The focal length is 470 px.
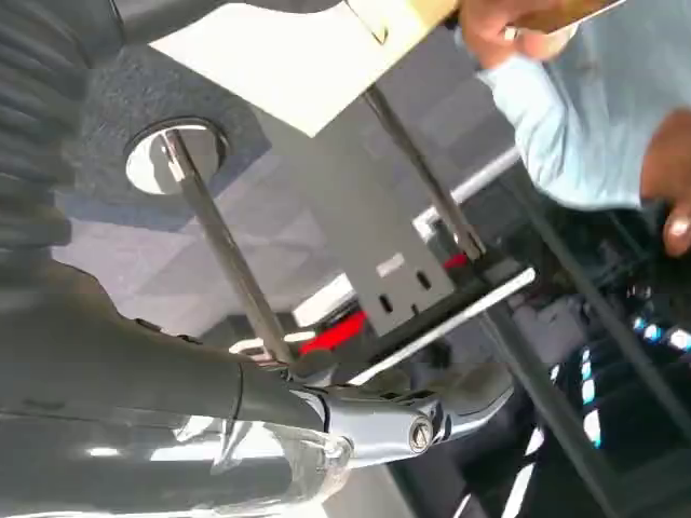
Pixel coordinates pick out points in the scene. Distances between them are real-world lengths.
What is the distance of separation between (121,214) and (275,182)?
0.662 m

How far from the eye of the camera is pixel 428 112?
2.427 meters

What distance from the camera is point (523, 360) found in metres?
3.382

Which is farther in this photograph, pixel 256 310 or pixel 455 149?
pixel 455 149

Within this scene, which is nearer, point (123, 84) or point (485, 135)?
point (123, 84)

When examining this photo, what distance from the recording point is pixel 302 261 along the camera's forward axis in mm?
3204

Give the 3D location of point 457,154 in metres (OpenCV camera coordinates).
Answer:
(0.735, -0.682, 3.011)

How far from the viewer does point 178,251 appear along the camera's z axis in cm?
234.3

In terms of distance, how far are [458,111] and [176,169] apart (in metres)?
1.569

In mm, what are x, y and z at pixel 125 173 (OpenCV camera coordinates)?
(-771, -304, 1716)

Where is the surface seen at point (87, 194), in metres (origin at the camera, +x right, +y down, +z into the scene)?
(-0.905, -0.227, 1.725)

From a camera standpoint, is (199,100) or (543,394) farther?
(543,394)

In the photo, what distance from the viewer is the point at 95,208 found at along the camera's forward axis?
181.1 centimetres

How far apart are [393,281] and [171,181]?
110.6 cm

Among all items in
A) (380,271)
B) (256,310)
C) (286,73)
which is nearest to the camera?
(286,73)

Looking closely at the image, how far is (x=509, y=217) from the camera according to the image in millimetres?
3702

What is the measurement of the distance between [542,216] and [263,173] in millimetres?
2434

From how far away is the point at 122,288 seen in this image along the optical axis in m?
2.403

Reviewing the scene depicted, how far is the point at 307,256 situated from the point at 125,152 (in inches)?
64.63

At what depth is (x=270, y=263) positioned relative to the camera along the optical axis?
117.06 inches

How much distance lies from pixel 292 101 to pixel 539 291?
11.059ft

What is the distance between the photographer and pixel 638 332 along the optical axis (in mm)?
3198

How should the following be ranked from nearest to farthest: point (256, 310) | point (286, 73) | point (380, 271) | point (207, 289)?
point (286, 73) < point (380, 271) < point (256, 310) < point (207, 289)
